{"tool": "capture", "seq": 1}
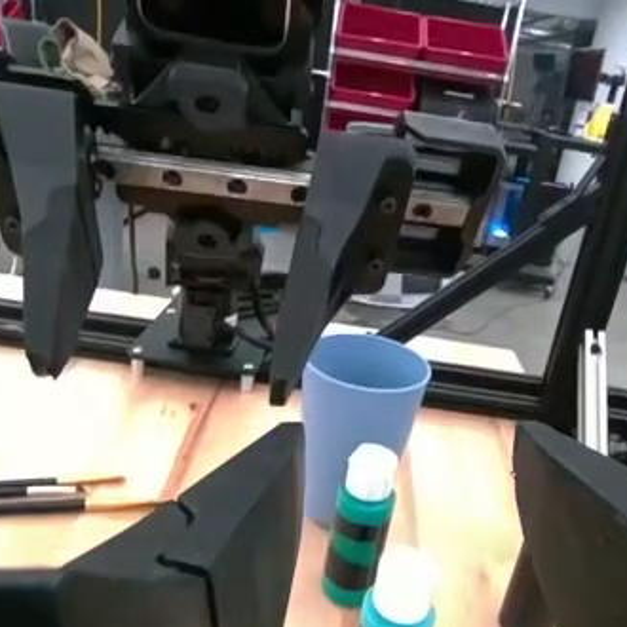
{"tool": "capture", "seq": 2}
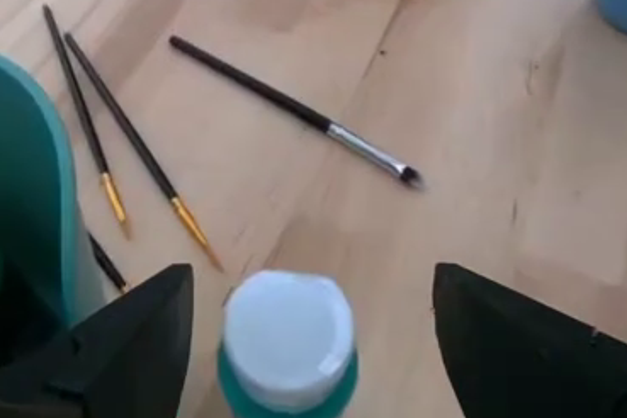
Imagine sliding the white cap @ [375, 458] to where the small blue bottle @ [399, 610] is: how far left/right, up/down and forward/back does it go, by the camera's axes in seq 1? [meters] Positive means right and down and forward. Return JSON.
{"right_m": 0.009, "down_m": 0.053, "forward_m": -0.075}
